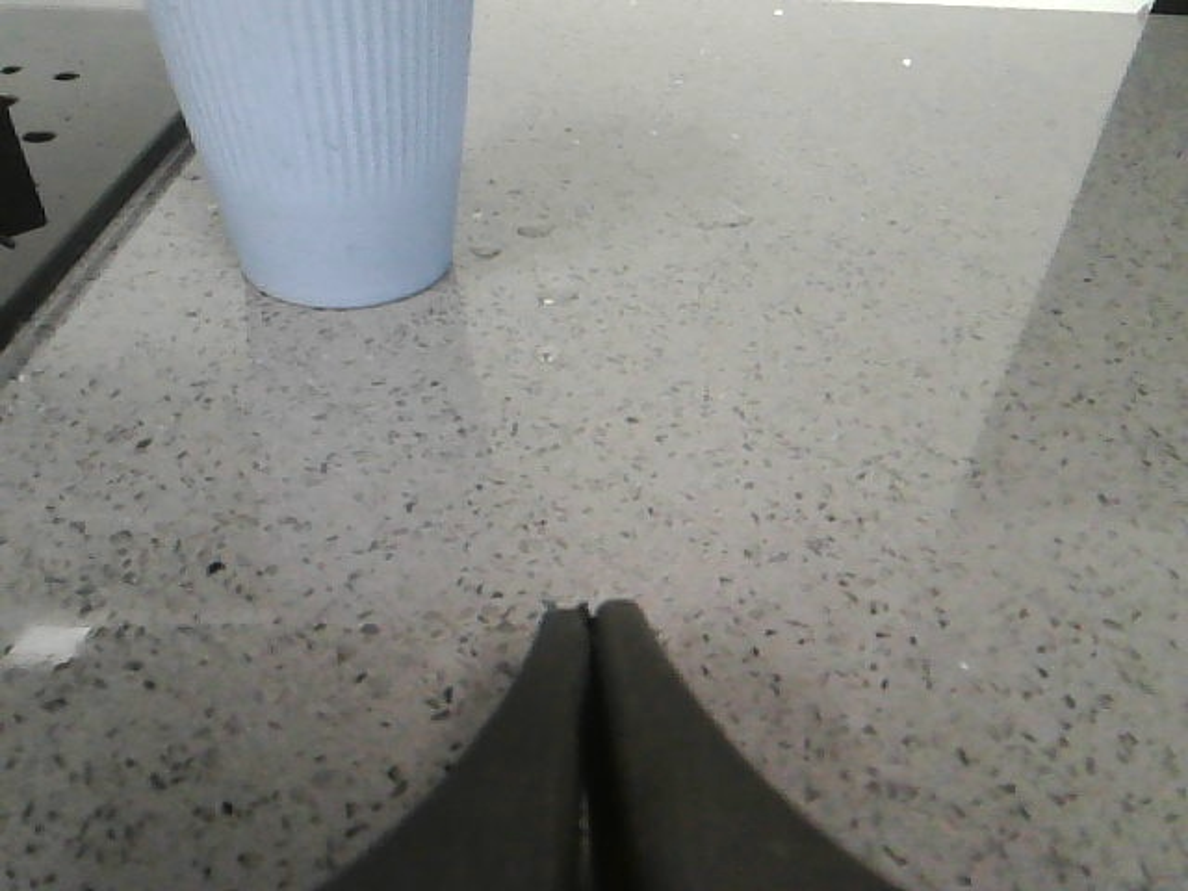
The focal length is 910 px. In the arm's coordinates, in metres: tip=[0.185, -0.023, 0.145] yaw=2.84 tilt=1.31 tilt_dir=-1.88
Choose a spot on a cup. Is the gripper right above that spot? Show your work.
Cup: at (323, 106)
Going straight down, the gripper lands at: (605, 774)
Gap right in the image ~ -0.056 m
Gap up in the image ~ 0.118 m
Image right, in the arm's axes = (cos(yaw), sin(yaw)) = (cos(2.84), sin(2.84)) = (-0.955, 0.297)
Image up, in the arm's axes = (-sin(yaw), cos(yaw)) = (-0.297, -0.955)
Move = gap right * image right + gap up * image up = -0.056 * (-0.955, 0.297) + 0.118 * (-0.297, -0.955) = (0.018, -0.129) m
New position = tip + move = (0.185, -0.023) + (0.018, -0.129) = (0.203, -0.152) m
Distance to move = sqrt(0.018**2 + (-0.129)**2) = 0.130 m
Lined up (within 0.02 m)? 0.130 >= 0.02, so no
